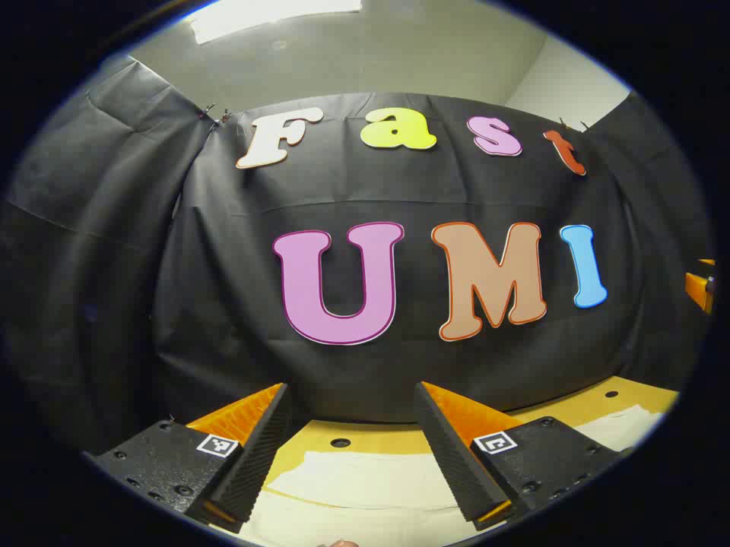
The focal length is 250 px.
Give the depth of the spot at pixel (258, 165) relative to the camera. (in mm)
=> 599 millimetres.
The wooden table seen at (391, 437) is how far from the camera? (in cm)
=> 53.0 centimetres.
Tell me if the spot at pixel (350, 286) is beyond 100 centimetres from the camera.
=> No.
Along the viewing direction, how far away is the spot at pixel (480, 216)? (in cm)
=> 58.4 centimetres.
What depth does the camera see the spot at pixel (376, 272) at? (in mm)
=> 575 millimetres.
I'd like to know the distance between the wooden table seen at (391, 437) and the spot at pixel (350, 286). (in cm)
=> 49.5 centimetres.
